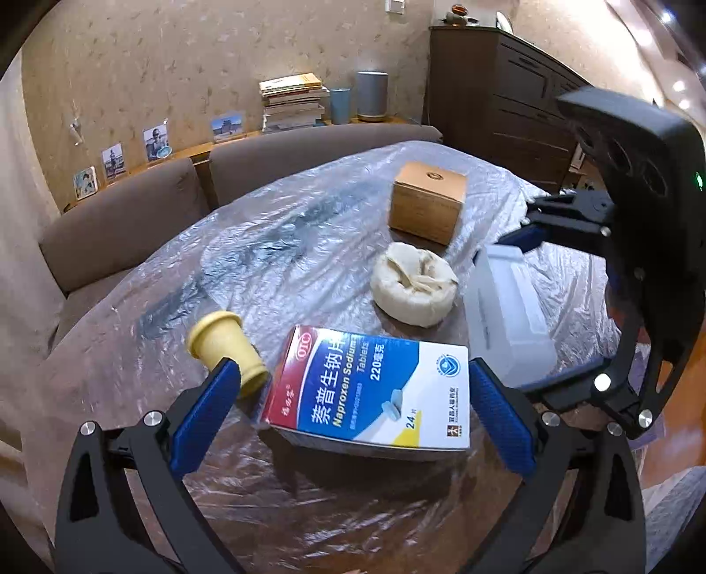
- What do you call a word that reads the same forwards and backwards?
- A palindrome
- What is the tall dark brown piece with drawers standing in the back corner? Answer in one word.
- Dresser
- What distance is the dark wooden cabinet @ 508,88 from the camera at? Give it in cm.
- ~68.7cm
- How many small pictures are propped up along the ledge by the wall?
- Four pictures
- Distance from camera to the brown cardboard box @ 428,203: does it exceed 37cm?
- no
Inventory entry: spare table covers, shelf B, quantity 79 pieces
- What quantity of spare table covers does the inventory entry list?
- The entry lists 79 pieces.
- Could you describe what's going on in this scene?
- Black robot grippers with blue pads reach over a round table covered in clear plastic, with one around a box of tablets and another by a translucent container. A yellow spool-shaped object, a pale bun-like item and a wooden box also sit on the table. Behind it are a sofa, a ledge with pictures and a stack of books, and a dark chest of drawers.
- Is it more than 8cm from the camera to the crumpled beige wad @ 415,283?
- yes
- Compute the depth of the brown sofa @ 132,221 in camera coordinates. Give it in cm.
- ~77.8cm
